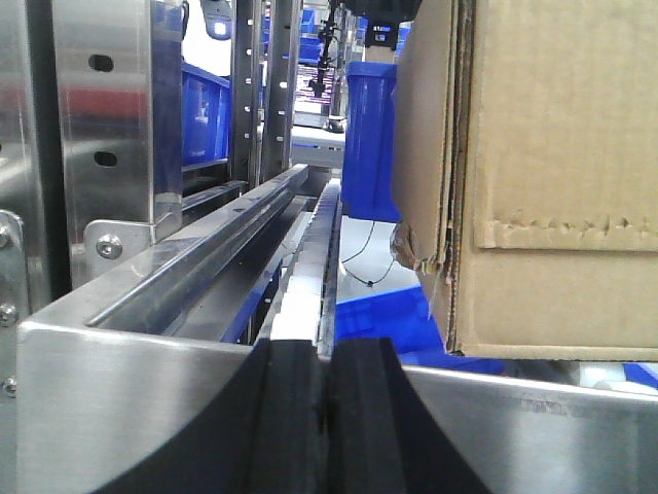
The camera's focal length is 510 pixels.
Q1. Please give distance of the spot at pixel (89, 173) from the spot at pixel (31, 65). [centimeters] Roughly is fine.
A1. 6 cm

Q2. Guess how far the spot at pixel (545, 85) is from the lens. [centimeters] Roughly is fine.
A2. 22 cm

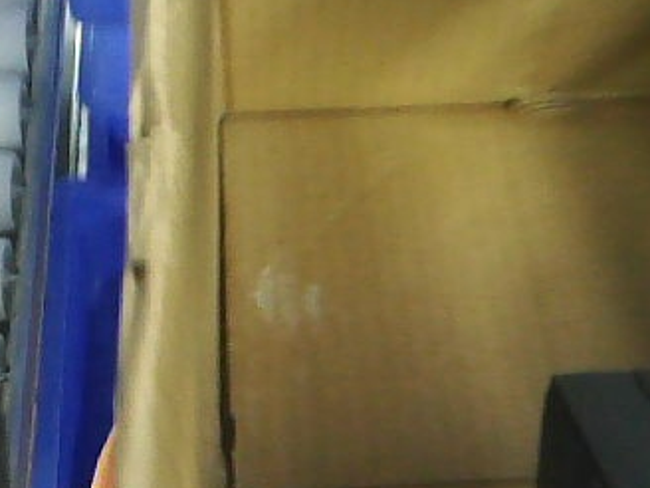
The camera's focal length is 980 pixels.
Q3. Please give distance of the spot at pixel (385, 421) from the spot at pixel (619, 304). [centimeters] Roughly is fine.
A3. 9 cm

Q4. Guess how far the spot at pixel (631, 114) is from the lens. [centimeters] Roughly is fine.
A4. 37 cm

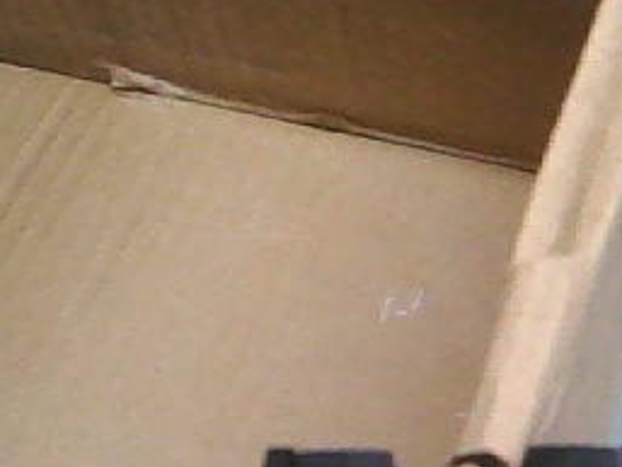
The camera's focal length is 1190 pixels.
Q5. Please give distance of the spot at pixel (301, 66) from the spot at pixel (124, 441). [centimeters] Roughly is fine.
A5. 11 cm

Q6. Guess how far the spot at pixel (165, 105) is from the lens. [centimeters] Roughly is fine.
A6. 38 cm

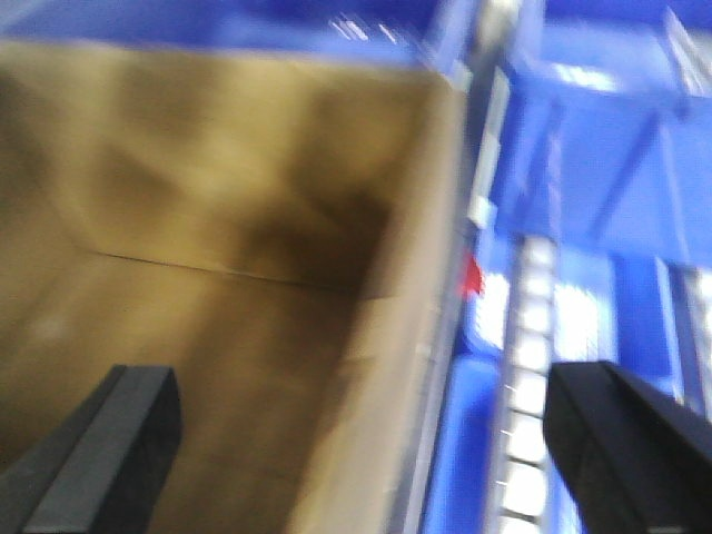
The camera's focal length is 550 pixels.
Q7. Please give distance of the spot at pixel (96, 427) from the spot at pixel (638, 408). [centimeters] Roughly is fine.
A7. 9 cm

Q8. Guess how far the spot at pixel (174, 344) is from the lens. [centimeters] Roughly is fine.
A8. 44 cm

